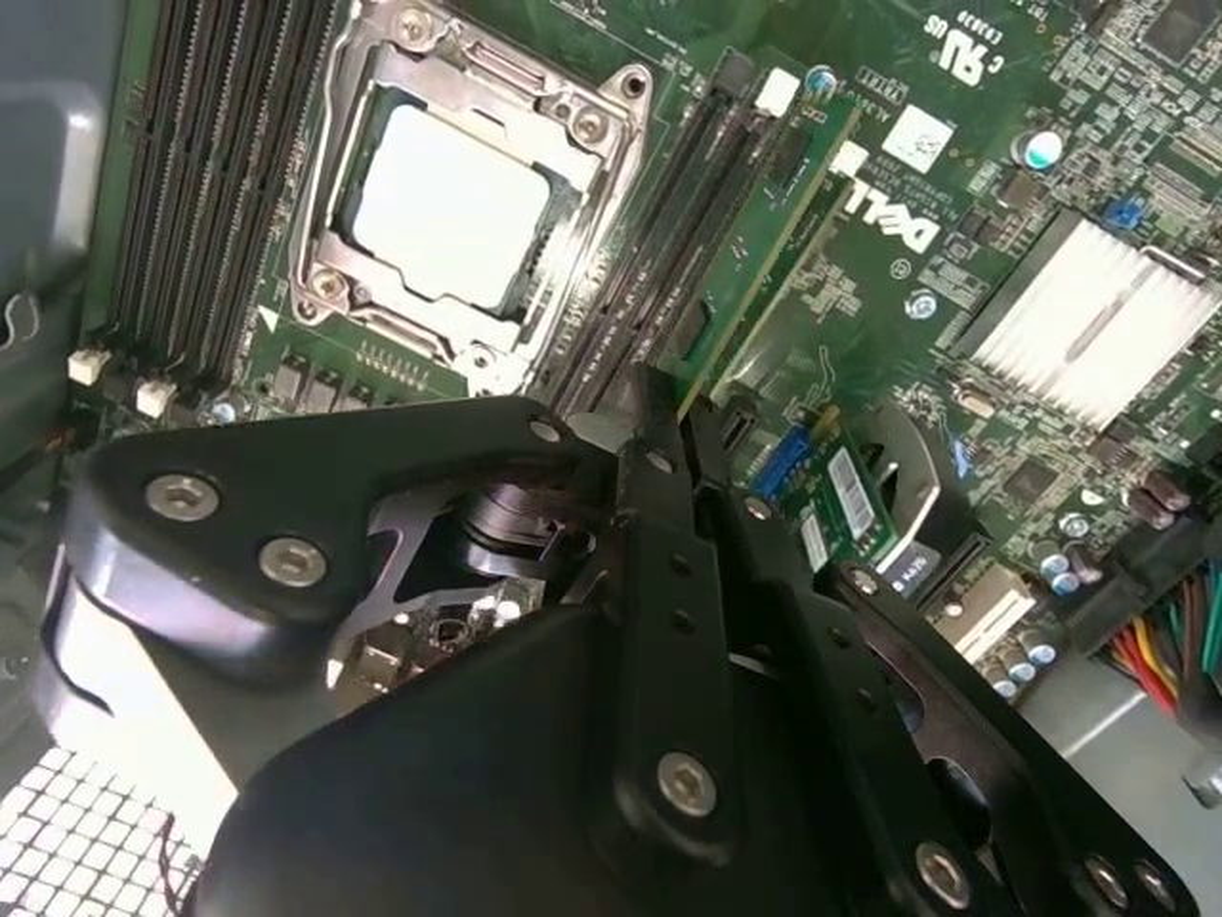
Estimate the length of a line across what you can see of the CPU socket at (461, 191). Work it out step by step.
Physical span ≈ 8.3 cm
Edges: (415, 350), (505, 42)
Apparent span = √((505 - 415)² + (350 - 42)²) = 321 px
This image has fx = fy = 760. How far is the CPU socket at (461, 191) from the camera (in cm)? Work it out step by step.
Distance = focal length × physical span / apparent span = 760 × 8.3 / 321 = 19.7 cm
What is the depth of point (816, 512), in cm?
18.9
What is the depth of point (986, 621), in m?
0.23
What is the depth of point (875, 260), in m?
0.20
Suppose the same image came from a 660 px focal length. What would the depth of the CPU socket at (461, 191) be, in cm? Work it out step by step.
Distance = focal length × physical span / apparent span = 660 × 8.3 / 321 = 17.1 cm
